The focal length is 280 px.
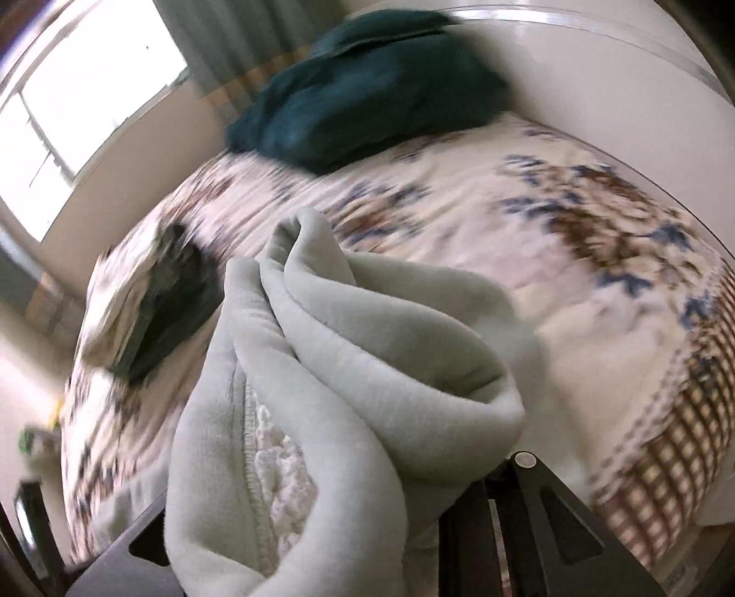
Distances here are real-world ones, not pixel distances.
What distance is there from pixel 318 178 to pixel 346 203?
0.404 feet

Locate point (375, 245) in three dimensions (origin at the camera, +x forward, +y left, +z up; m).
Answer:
(0.310, -0.011, 0.072)

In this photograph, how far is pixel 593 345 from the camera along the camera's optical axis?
0.176m

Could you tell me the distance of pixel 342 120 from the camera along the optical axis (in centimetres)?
46.8

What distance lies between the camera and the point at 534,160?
32.8cm

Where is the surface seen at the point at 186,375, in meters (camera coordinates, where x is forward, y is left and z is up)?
(0.292, 0.222, -0.081)

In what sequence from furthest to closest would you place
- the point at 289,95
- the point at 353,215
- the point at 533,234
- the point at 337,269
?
the point at 289,95, the point at 353,215, the point at 533,234, the point at 337,269

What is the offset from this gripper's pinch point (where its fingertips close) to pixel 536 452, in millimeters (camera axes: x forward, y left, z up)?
(29, -122, -66)

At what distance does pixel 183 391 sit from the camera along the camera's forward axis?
0.919 feet

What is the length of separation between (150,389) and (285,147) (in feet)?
1.787

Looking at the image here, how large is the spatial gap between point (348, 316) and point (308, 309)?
0.53 inches

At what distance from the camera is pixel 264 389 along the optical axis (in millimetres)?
69

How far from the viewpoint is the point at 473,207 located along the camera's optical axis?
11.66 inches

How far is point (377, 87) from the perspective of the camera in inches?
17.04

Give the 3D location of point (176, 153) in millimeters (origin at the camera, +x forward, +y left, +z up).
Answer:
(1152, 1081, 892)

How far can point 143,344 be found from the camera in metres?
0.348

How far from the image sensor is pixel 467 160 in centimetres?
36.7

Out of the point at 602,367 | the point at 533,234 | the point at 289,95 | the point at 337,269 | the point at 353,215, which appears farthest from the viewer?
the point at 289,95

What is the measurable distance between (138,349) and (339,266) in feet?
1.452

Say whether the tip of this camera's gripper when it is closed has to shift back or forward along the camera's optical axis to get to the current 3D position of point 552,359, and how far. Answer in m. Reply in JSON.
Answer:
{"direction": "forward", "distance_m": 0.056}

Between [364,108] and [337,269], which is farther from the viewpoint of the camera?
[364,108]

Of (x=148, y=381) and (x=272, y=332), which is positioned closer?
(x=272, y=332)

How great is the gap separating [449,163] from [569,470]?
0.410 metres

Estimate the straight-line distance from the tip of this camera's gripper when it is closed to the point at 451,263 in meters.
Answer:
0.175

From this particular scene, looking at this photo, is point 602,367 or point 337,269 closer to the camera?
point 337,269

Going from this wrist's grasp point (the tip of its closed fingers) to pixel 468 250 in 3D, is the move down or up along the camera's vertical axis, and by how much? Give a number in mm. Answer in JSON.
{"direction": "up", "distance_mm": 96}
